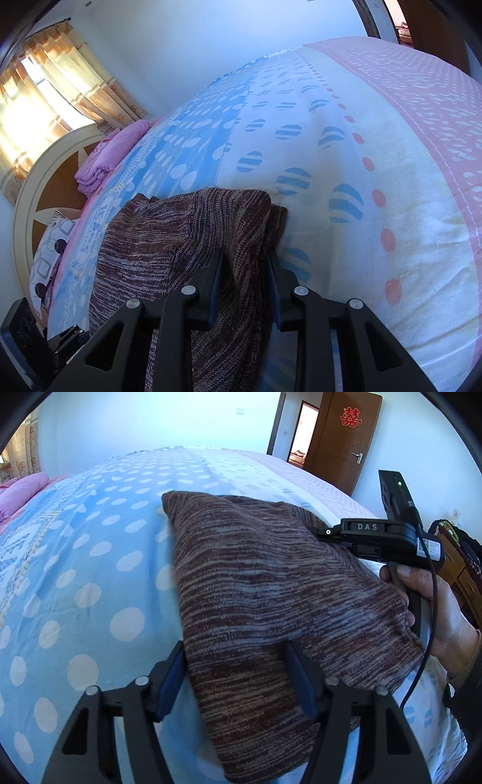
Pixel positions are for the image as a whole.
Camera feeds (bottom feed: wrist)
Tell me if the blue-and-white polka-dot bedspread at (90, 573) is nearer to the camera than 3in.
no
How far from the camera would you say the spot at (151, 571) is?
roughly 6in
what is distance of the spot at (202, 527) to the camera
roughly 5in
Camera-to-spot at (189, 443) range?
roughly 54in
